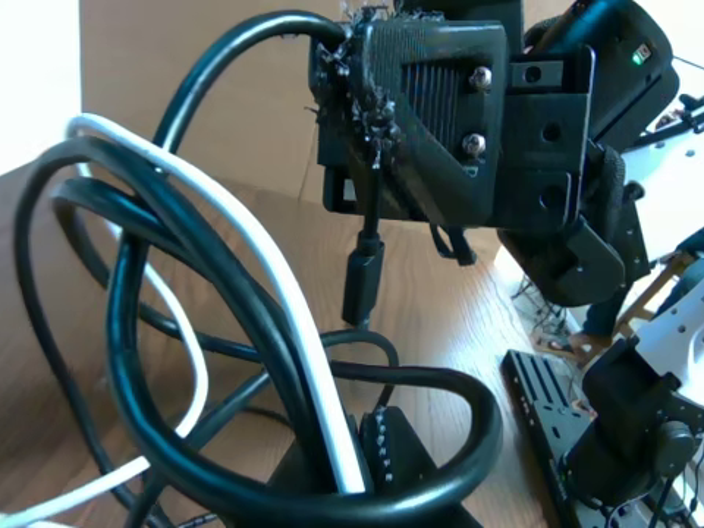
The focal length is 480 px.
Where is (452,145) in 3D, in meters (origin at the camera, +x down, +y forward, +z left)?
(-0.036, 0.147, -0.031)

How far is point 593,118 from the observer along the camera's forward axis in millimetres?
216

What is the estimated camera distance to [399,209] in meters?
0.155

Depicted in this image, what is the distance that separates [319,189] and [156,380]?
0.531 meters

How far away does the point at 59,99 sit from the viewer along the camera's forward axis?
2.547 ft

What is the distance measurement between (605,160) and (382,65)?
155mm

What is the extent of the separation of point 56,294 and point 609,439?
0.557 metres

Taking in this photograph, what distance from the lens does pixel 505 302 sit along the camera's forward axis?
782 millimetres

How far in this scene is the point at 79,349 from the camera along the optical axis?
45.3 centimetres

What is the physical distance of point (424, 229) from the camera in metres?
0.955

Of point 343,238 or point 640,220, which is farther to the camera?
point 343,238

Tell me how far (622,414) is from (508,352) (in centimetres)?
24.8

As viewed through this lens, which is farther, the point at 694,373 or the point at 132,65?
the point at 132,65

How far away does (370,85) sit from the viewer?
0.103 m

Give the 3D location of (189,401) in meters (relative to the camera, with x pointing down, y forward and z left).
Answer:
(0.125, 0.437, 0.148)

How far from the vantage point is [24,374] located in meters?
0.413
